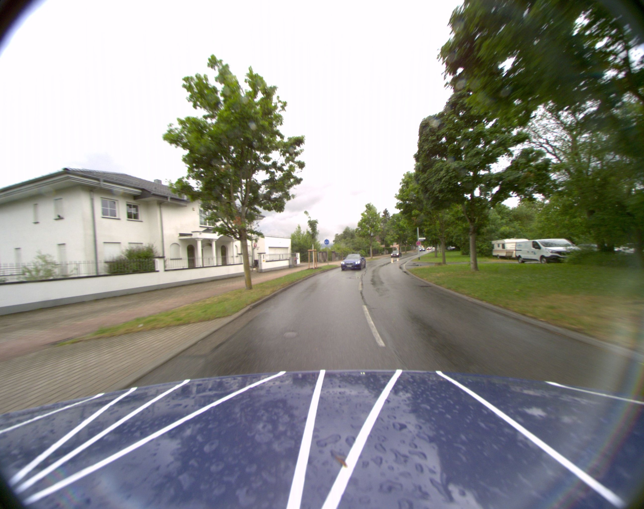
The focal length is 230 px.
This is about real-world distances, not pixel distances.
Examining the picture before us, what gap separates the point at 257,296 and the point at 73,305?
24.8ft

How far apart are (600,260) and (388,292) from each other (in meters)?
11.8

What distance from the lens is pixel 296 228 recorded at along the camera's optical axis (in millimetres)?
34981

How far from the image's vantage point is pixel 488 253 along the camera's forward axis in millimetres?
30694

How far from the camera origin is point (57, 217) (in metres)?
14.6

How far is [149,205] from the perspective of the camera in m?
16.9

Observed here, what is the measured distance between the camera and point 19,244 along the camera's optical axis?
1632 centimetres

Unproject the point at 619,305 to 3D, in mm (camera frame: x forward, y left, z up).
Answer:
(5344, -6988, -1144)

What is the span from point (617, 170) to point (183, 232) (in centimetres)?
2654

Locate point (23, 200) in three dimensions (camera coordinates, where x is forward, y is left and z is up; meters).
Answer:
(15.73, 20.82, 3.94)

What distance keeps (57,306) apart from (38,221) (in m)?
12.1

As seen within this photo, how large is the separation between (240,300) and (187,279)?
7.54 m

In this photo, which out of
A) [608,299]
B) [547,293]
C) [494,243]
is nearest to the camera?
[608,299]

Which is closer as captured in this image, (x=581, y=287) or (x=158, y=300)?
(x=581, y=287)

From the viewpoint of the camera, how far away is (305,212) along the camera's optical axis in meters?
20.9

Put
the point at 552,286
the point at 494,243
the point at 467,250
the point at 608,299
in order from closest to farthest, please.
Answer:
1. the point at 608,299
2. the point at 552,286
3. the point at 494,243
4. the point at 467,250

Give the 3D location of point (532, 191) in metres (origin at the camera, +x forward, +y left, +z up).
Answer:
(12.12, -11.19, 3.50)

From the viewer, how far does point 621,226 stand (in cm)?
1116

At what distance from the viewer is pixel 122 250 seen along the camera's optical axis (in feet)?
50.6

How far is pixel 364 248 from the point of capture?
52322 mm

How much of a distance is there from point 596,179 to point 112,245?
26.4 metres

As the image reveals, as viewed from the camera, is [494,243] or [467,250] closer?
[494,243]

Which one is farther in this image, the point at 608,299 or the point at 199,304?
the point at 199,304
